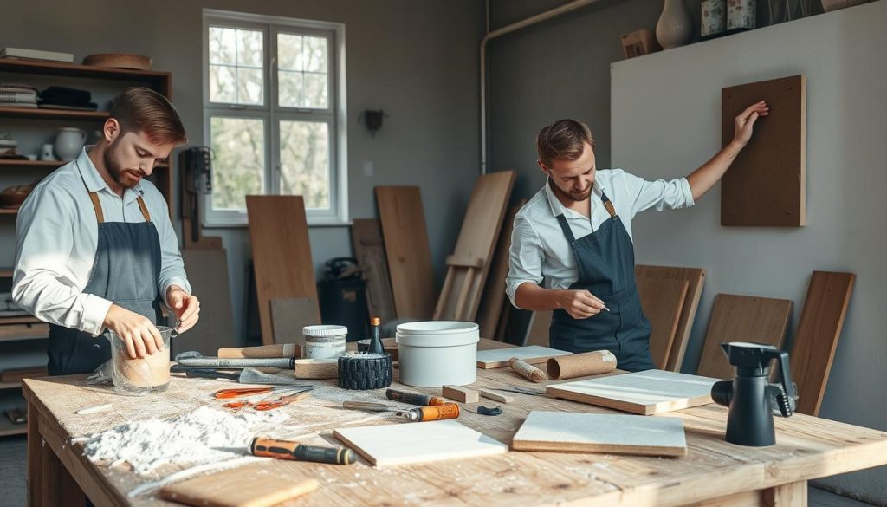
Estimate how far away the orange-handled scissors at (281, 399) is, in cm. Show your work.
Opposite edges: (252, 407), (310, 391)
Real size across the view ≈ 14.9 cm
Apparent size = √((310 − 252)² + (407 − 391)²) = 60 px
Focal length ≈ 810 px
Depth = focal length × real size ÷ apparent size = 810 × 14.9 ÷ 60 = 201.2 cm
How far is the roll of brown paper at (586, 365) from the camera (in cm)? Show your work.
Opposite edges: (546, 370), (616, 360)
Real size across the view ≈ 20.2 cm
Apparent size = √((616 − 546)² + (370 − 360)²) = 71 px
Depth = focal length × real size ÷ apparent size = 810 × 20.2 ÷ 71 = 230.5 cm
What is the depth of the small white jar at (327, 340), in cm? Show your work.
Opposite edges: (302, 334), (347, 334)
Real size across the view ≈ 13.9 cm
Apparent size = 347 − 302 = 45 px
Depth = focal length × real size ÷ apparent size = 810 × 13.9 ÷ 45 = 250.2 cm
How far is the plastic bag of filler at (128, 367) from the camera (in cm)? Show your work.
Opposite edges: (87, 377), (170, 377)
Real size across the view ≈ 21.9 cm
Apparent size = 170 − 87 = 83 px
Depth = focal length × real size ÷ apparent size = 810 × 21.9 ÷ 83 = 213.7 cm
